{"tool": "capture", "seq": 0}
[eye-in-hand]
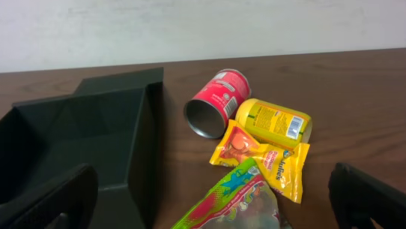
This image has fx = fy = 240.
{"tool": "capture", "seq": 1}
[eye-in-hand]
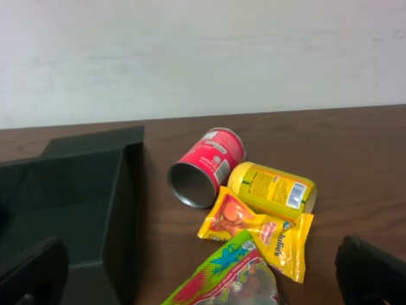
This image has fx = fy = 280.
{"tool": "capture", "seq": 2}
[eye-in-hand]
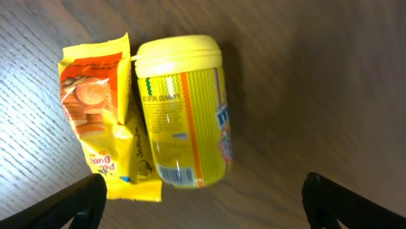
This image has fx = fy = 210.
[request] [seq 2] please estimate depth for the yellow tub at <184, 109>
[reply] 12.0 centimeters
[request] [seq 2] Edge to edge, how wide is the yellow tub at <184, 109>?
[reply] 5.2 centimeters
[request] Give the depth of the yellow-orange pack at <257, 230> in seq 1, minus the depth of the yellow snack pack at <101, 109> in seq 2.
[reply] 14.6 centimeters
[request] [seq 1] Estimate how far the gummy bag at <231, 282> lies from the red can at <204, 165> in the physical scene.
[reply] 14.3 centimeters
